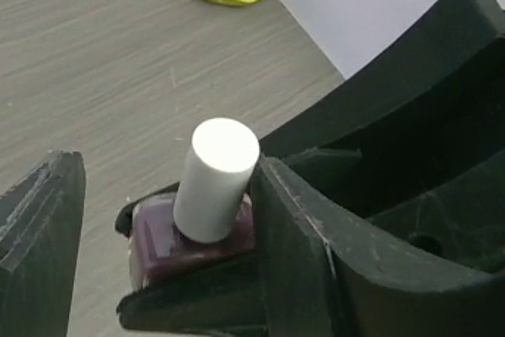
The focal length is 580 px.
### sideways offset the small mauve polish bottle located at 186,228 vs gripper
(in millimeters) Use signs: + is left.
-5

